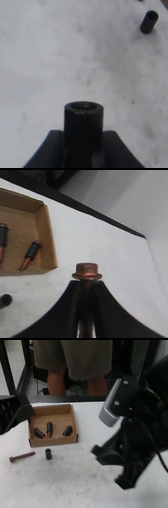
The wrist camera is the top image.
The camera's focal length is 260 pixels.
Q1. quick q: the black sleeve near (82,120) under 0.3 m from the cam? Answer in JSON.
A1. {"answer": true}

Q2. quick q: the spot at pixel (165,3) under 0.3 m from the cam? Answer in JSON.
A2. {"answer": false}

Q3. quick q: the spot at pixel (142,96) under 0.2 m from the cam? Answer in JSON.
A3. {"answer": false}

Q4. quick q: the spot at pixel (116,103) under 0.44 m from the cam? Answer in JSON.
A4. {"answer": true}

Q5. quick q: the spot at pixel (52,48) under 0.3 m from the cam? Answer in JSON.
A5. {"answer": false}

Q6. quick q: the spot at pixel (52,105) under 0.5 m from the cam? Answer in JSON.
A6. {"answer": true}

